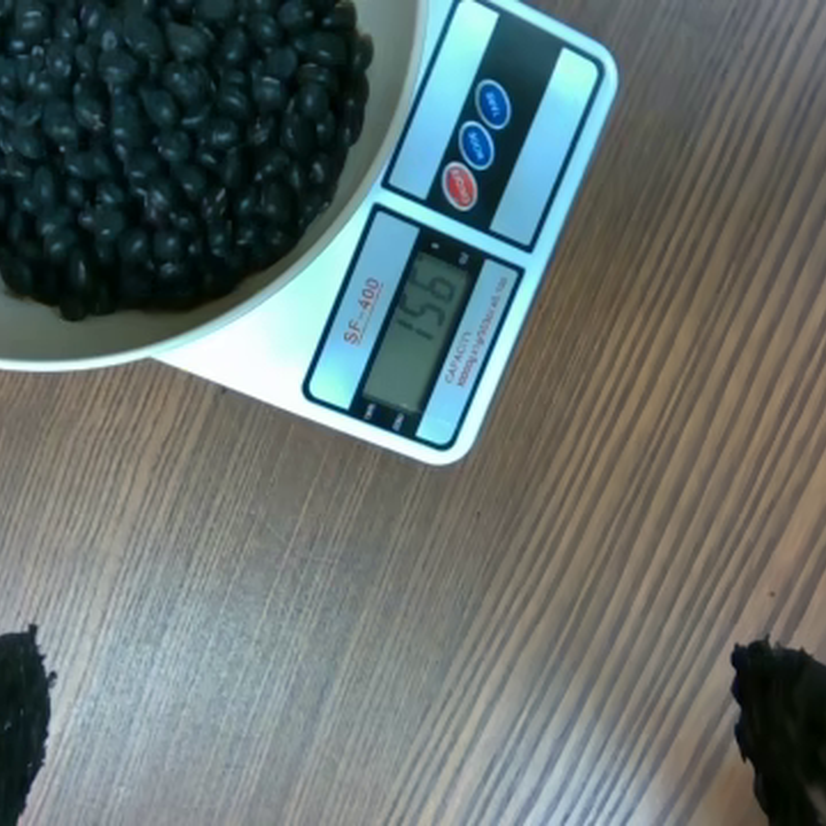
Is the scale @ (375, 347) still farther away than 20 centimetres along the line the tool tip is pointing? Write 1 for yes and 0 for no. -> 0
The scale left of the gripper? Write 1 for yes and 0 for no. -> 1
